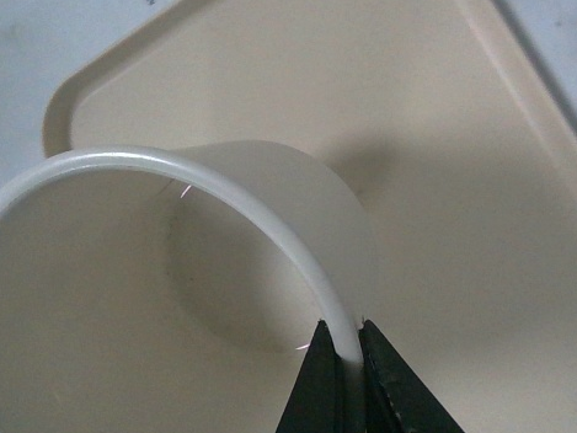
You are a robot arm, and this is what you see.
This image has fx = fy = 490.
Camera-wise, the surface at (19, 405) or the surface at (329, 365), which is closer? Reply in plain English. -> The surface at (329, 365) is in front.
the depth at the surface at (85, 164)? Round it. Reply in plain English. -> I'd estimate 3 inches.
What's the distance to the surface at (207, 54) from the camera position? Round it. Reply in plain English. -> The surface at (207, 54) sits about 10 inches away.
